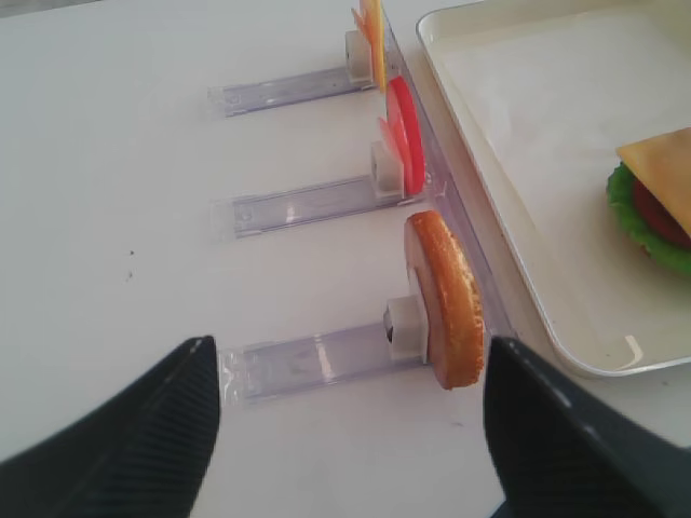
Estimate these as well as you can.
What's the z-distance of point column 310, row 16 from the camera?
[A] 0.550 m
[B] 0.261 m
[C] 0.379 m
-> [A] 0.550 m
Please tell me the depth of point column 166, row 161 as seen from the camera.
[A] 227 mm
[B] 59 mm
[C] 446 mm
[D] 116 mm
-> [C] 446 mm
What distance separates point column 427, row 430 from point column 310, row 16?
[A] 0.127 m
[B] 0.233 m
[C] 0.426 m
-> [C] 0.426 m
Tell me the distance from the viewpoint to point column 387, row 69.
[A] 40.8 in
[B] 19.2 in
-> [B] 19.2 in
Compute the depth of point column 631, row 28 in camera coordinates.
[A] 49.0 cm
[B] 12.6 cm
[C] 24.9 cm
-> [A] 49.0 cm
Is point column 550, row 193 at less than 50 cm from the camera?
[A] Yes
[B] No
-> [A] Yes
